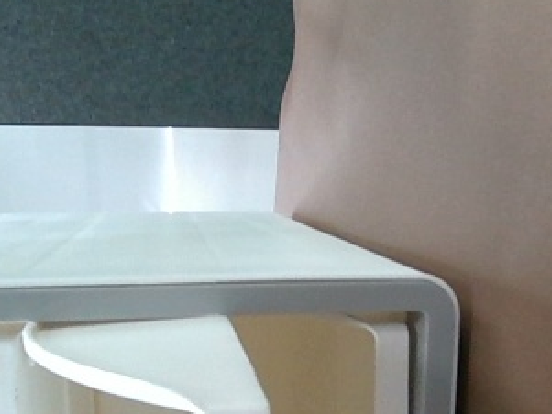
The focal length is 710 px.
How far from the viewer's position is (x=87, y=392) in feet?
0.853

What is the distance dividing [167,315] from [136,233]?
0.519ft

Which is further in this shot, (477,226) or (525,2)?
(477,226)

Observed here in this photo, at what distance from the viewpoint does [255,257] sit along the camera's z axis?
28.4 cm

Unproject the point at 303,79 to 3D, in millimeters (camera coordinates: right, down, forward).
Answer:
(21, -97, 551)

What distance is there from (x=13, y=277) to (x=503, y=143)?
0.161 m

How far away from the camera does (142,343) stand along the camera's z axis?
0.200 m

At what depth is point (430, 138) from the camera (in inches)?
11.29

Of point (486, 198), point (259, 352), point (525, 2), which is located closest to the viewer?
point (525, 2)

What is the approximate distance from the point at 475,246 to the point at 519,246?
0.103 feet

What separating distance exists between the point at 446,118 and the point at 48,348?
16.4cm

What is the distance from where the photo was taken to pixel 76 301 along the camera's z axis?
215mm

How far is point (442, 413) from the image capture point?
24.4 centimetres

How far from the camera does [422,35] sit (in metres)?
0.297

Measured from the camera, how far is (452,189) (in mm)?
262

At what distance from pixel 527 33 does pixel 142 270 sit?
0.144 m

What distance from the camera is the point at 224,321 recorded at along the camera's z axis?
0.708ft

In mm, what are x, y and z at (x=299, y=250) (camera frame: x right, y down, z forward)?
(10, 19, 309)

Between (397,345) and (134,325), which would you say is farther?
(397,345)

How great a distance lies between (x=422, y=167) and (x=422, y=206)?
0.016 m

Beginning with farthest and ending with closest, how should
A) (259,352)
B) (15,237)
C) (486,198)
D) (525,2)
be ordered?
(15,237), (259,352), (486,198), (525,2)

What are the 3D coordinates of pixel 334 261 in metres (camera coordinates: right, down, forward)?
(0.023, 0.021, 0.273)

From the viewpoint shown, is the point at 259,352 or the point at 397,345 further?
the point at 259,352
